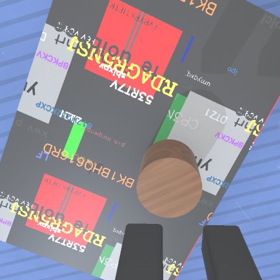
[INFO] fingertip-to-cylinder displacement: 0.4 cm left / 0.8 cm up / 3.2 cm forward.
[INFO] the book vertical offset from gripper line, end-effector frame: 4.3 cm up.
[INFO] forward reach from fingertips to the book: 6.3 cm.
[INFO] the book lateral side vs the fingertips: Left.
